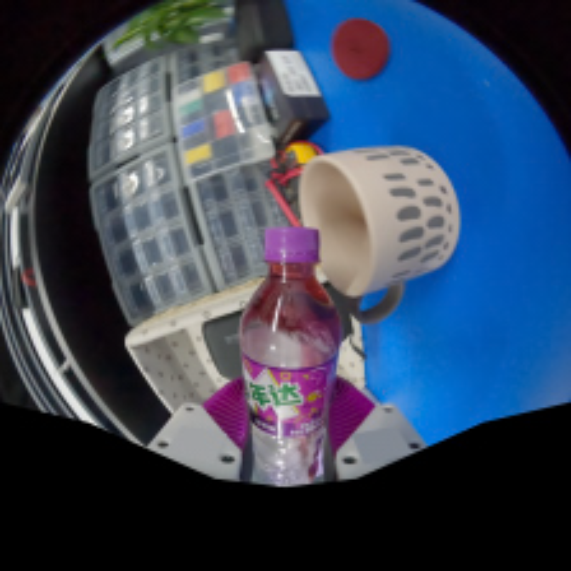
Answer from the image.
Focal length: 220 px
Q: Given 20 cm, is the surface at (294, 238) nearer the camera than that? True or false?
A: True
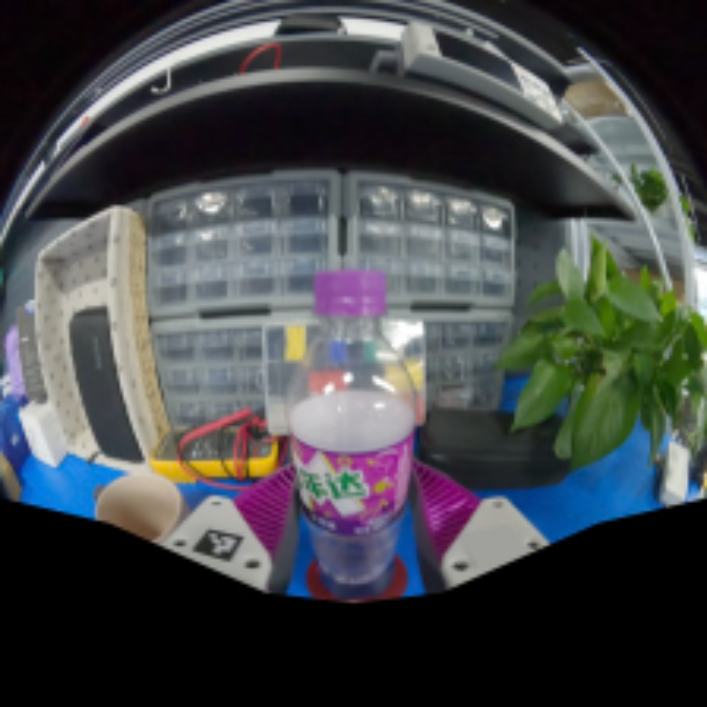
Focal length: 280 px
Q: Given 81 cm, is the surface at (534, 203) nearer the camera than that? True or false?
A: True
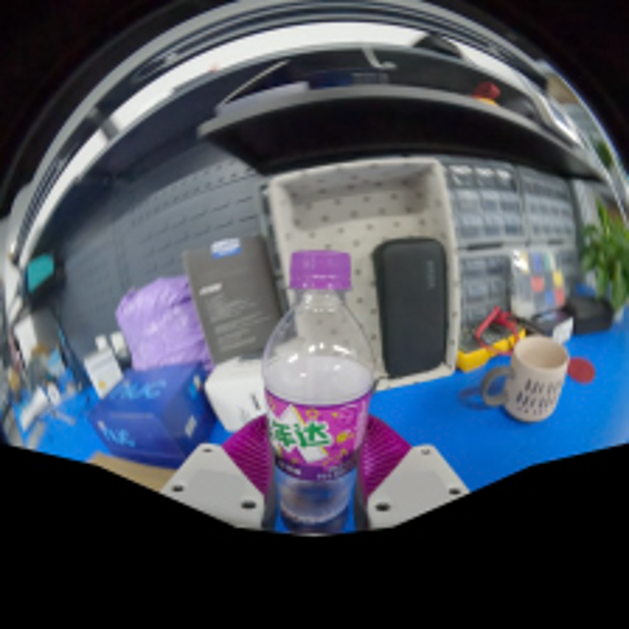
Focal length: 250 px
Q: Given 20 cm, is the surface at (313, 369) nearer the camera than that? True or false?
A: True
